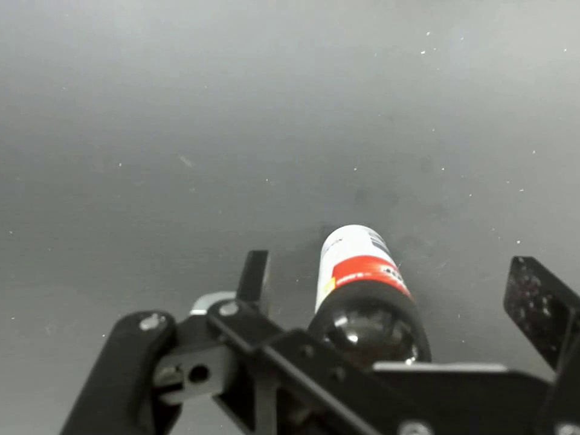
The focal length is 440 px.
**I'm checking: the point at (462, 56) further than 0.4 m from the camera? Reply YES or NO.**
NO.

**What distance separates the point at (53, 168) from the camera, in metres? Use a full sentence.**
Looking through the camera, the point at (53, 168) is about 0.359 m away.

**What depth does the camera see the point at (507, 65) at, in metres? Use a full sentence.**
Seen from the camera, the point at (507, 65) lies at a depth of 0.311 m.

**Which is closer: the point at (112, 324), the point at (262, 97)? Use a full sentence.**
The point at (112, 324) and the point at (262, 97) differ in depth, and the closer of them is the point at (262, 97).

